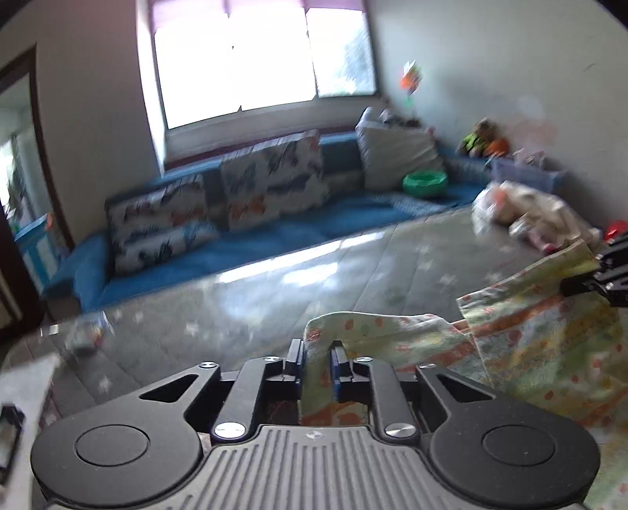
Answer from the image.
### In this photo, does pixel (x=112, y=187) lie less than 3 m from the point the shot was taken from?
Yes

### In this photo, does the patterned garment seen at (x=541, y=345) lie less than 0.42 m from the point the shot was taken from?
Yes

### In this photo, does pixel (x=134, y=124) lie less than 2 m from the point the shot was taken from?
Yes

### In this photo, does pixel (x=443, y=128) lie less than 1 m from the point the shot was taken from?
No

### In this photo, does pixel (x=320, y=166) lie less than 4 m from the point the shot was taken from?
Yes

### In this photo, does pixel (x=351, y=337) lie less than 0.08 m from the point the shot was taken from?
No

